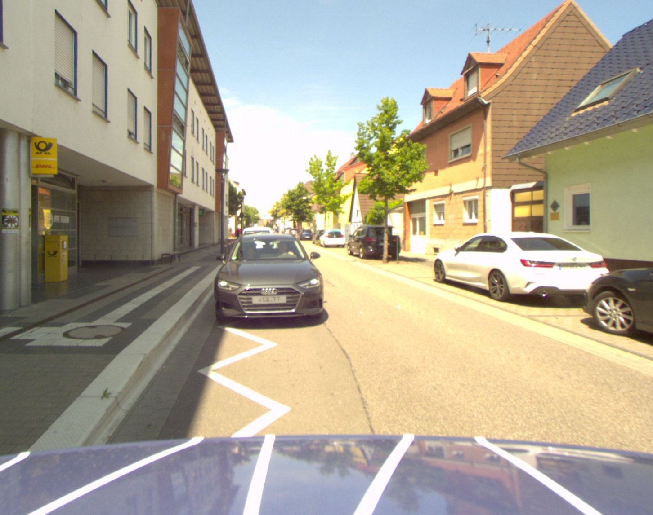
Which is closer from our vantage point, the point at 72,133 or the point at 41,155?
the point at 41,155

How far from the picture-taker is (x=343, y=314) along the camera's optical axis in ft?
26.3

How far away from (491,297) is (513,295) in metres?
0.66

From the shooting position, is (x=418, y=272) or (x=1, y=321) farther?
(x=418, y=272)

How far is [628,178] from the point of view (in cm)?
1179

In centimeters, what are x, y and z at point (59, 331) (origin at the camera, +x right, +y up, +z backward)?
(-398, -111, -567)

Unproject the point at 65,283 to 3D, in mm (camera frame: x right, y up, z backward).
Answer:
(-6872, -699, -9940)

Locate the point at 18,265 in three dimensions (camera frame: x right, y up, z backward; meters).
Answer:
(-5.24, -0.14, -6.31)

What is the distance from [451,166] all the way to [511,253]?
517 inches

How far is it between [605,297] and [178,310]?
6.91 metres

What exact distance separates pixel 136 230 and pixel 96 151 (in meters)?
5.77

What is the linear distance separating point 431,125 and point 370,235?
23.3 feet

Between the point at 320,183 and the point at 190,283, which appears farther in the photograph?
the point at 320,183

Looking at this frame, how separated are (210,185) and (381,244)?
1616cm

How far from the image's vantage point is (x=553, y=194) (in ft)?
47.5

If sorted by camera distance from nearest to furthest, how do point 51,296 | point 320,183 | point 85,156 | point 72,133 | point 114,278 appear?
point 72,133 → point 85,156 → point 51,296 → point 114,278 → point 320,183

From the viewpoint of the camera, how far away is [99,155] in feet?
30.5

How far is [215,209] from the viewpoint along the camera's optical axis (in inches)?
1337

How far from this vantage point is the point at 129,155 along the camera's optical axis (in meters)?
11.5

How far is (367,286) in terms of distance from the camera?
11.9 metres

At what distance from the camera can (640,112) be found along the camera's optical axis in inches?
415

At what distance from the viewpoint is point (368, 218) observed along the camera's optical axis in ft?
107

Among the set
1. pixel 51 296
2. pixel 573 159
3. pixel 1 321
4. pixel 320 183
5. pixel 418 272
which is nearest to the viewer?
pixel 1 321
